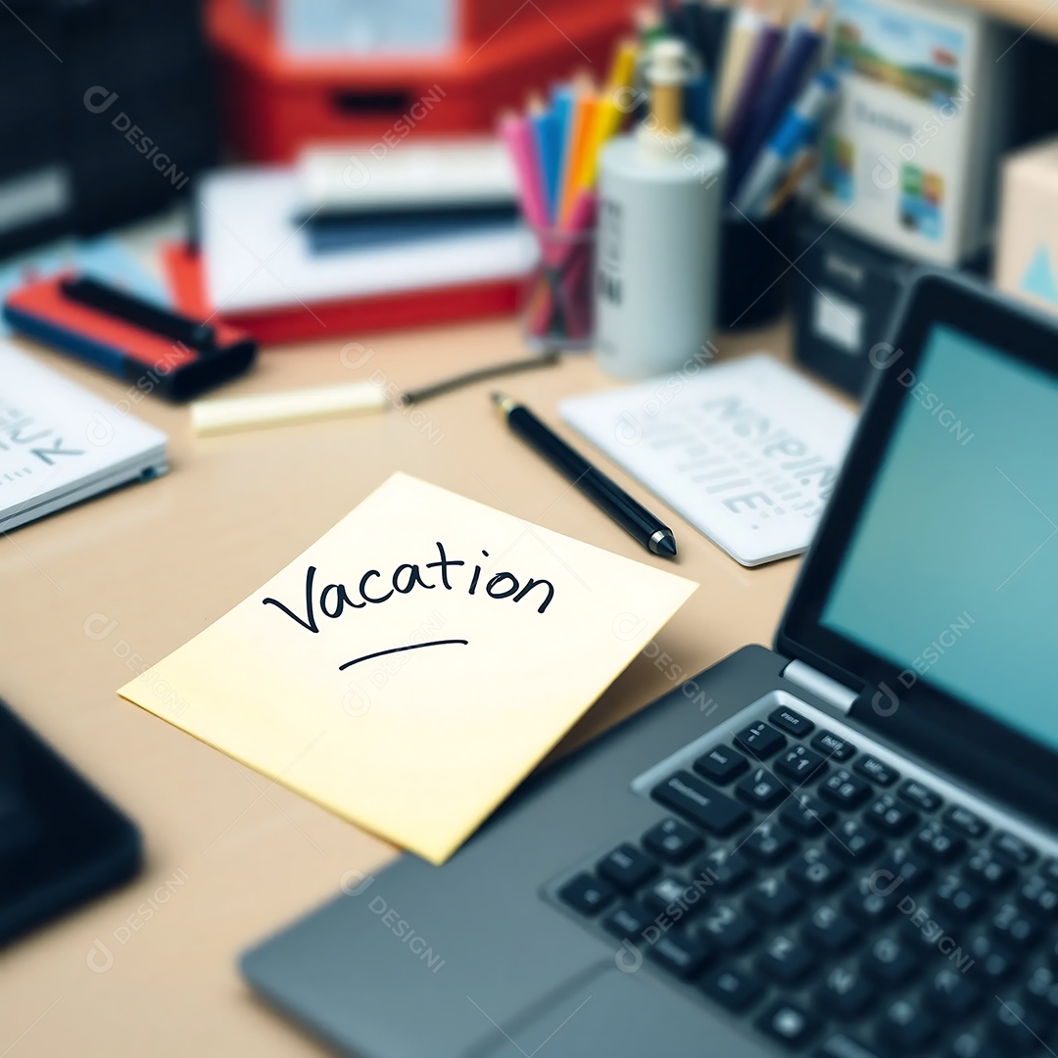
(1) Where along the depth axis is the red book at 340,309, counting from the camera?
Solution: Approx. 56.0 cm
